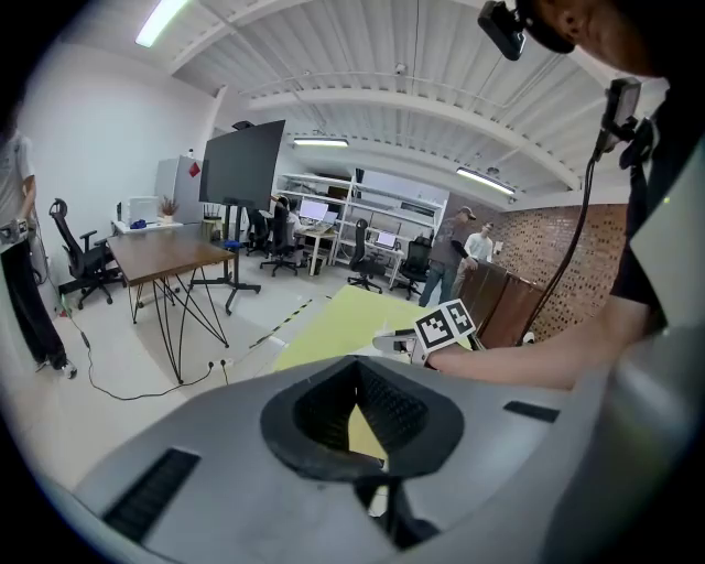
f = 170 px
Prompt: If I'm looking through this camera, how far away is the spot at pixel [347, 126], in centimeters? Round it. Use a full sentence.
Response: In this image, the depth of the spot at pixel [347, 126] is roughly 257 centimeters.

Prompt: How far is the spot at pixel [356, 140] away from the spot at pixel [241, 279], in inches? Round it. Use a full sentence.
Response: The real-world distance between the spot at pixel [356, 140] and the spot at pixel [241, 279] is approximately 141 inches.

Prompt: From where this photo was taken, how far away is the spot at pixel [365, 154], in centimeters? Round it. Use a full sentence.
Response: The spot at pixel [365, 154] is at a depth of 338 centimeters.

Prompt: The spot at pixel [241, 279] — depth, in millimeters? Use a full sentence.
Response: In camera coordinates, the spot at pixel [241, 279] has a depth of 2051 millimeters.

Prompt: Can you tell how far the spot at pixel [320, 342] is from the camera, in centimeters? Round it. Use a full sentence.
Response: From the lens, the spot at pixel [320, 342] is about 42 centimeters away.

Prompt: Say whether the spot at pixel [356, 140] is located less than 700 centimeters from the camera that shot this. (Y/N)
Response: Y

